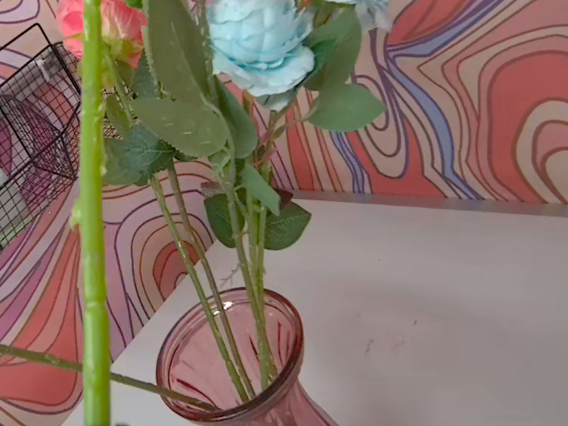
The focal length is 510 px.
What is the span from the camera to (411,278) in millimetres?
652

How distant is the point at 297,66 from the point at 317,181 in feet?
1.921

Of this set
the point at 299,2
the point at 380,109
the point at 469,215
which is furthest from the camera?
the point at 469,215

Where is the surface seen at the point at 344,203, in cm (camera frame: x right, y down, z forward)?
(7.4, -1.5, 80.6)

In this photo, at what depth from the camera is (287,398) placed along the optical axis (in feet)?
1.071

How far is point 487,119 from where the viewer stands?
67.0 cm

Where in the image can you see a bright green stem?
(92, 185)

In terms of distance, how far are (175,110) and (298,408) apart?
192 mm

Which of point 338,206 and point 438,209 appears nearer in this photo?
point 438,209

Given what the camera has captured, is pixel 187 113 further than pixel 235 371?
No

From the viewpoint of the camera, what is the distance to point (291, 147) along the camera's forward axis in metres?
0.852

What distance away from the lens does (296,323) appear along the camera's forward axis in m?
0.332

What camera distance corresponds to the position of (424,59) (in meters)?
0.657

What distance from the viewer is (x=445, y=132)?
0.706 metres

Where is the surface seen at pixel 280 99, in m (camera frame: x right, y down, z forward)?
(-0.004, -0.062, 0.311)

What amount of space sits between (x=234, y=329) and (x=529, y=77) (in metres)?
0.412

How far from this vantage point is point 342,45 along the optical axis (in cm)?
30.4

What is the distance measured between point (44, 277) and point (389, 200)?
495mm
